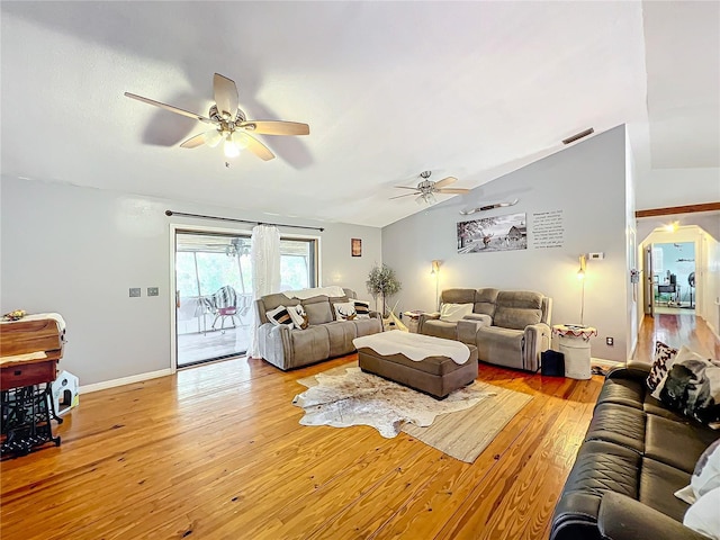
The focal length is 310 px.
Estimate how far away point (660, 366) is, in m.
2.223
